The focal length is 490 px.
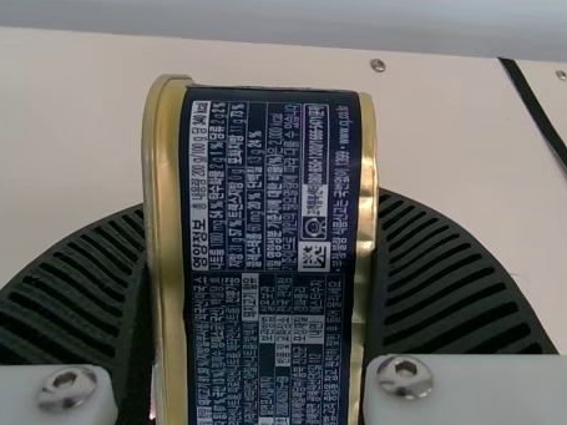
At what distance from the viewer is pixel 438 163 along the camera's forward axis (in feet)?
1.26

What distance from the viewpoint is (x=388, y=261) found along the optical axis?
100mm

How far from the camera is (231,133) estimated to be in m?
0.10

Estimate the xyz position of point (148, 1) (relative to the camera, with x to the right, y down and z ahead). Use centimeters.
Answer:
(-10.5, -16.4, 37.4)

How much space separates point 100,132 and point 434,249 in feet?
0.81

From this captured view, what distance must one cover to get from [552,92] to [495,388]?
1.709ft

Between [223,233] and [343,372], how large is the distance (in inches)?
1.64

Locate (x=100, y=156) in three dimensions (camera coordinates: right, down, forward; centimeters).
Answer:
(-10.7, -3.3, 28.8)

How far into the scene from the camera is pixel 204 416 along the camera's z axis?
113 mm

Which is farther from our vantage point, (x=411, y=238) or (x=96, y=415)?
(x=411, y=238)

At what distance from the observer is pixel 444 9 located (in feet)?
1.56

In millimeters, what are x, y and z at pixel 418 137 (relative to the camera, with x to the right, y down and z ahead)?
(110, -61, 390)

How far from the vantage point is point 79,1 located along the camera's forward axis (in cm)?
35.6

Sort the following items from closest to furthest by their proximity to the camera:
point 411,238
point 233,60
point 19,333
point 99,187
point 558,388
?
point 558,388 → point 19,333 → point 411,238 → point 99,187 → point 233,60

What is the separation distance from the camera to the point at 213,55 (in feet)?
1.16

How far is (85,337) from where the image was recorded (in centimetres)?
8.4

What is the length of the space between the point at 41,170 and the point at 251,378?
0.704 ft

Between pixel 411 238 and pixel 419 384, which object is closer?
pixel 419 384

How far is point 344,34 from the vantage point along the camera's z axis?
1.526 feet

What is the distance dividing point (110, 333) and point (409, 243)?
6.2 cm

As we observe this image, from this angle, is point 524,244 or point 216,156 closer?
point 216,156

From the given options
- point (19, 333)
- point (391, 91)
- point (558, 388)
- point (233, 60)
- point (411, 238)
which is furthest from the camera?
point (391, 91)

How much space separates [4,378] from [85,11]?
0.36 meters
